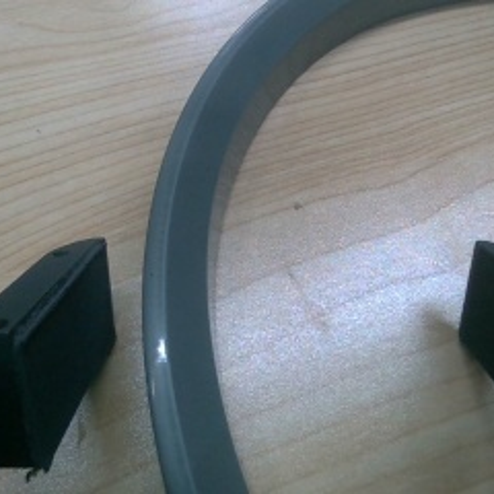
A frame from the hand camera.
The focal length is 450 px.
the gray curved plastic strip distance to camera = 10.7 cm
